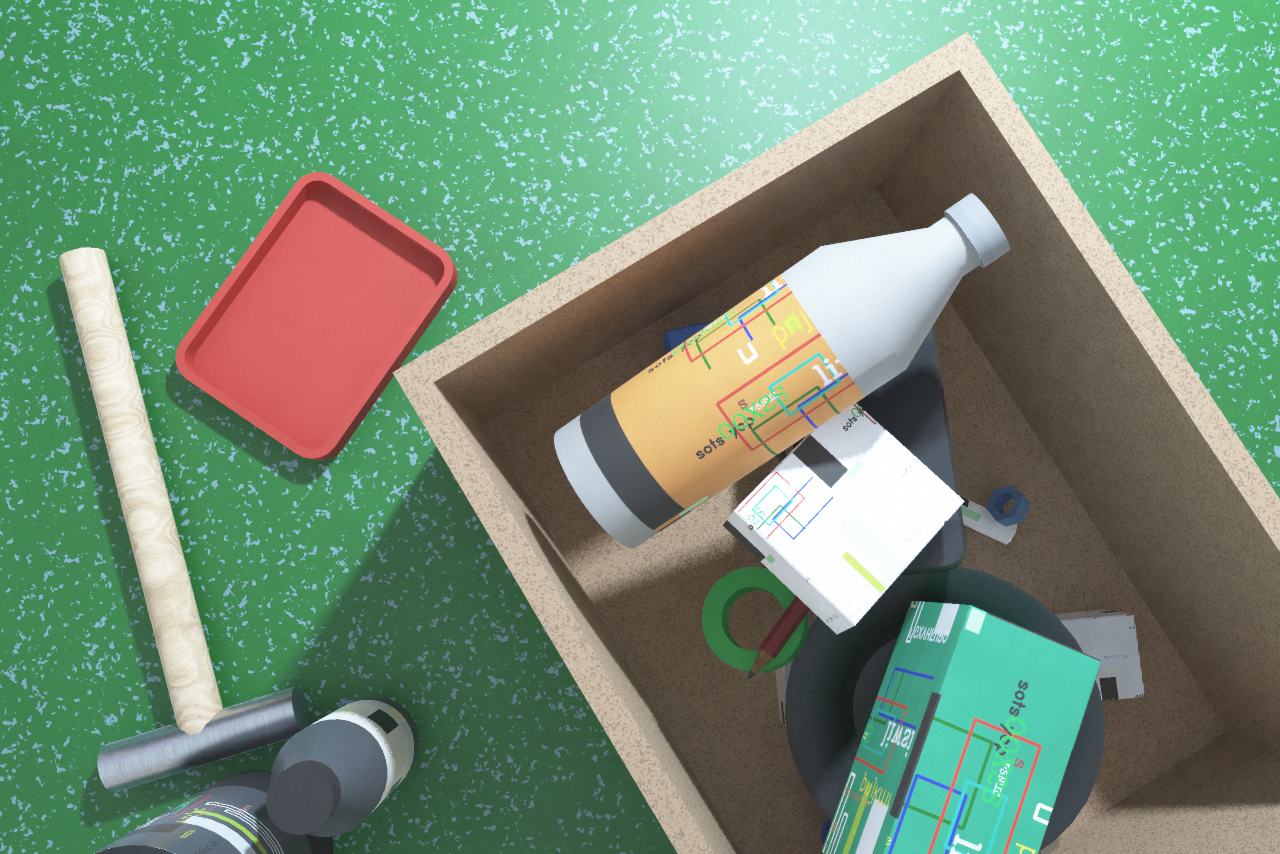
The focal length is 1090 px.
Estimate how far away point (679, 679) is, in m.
0.625
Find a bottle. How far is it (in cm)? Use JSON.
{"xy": [342, 767], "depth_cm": 50.9}
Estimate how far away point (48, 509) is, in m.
0.636
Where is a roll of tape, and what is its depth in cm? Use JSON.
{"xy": [720, 612], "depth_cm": 55.3}
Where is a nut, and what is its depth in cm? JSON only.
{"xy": [1000, 502], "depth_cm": 62.0}
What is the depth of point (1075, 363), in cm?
54.5
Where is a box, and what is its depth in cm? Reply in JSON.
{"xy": [843, 516], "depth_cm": 48.5}
